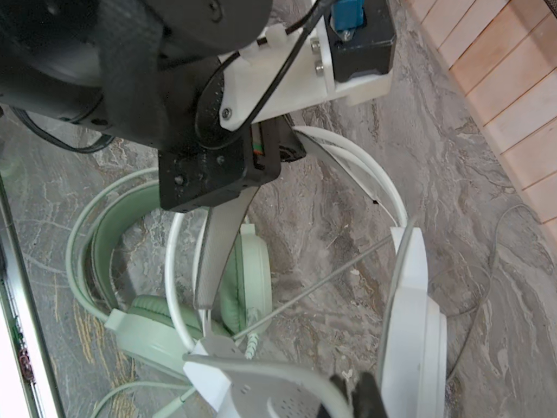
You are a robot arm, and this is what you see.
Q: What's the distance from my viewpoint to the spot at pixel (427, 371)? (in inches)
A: 7.3 inches
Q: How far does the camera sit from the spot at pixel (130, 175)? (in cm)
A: 47.3 centimeters
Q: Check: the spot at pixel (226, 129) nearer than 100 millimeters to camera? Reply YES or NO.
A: NO
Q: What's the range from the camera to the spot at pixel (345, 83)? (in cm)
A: 17.5 centimeters
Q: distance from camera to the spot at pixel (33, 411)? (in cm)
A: 39.5 centimeters
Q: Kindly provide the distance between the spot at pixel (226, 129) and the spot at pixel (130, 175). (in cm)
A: 31.3 centimeters
